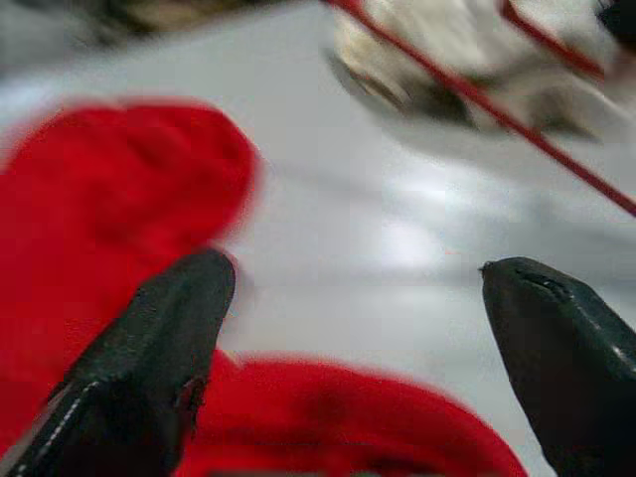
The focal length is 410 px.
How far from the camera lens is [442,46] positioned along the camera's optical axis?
14.87 inches

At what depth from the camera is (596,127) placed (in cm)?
37.0

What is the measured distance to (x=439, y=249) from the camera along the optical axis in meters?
0.270

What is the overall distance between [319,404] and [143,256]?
147mm

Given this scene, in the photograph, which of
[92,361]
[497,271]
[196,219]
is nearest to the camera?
[92,361]

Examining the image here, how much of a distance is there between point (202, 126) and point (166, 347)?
0.324 m

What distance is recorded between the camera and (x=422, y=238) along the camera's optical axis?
278 mm

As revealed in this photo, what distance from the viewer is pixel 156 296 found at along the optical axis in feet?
0.232

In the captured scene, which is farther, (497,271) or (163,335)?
(497,271)

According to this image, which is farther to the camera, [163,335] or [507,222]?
[507,222]

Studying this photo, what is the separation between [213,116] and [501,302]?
0.340 metres

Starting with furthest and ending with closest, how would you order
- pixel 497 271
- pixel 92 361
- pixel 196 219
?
pixel 196 219, pixel 497 271, pixel 92 361

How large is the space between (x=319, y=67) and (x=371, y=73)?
0.077 meters

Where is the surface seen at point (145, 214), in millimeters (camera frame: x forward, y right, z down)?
(283, -122, -20)

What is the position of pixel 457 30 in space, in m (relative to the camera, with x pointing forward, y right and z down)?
(0.377, 0.131, -0.202)

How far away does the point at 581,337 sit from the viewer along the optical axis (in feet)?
0.213

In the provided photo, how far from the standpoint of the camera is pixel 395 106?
0.413 m

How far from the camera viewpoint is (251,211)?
299mm

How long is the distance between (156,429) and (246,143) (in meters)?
0.317

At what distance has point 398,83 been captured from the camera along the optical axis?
0.418 meters

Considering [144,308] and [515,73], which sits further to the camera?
[515,73]

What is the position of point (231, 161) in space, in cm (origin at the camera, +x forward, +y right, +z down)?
(33.1, -7.2, -6.7)
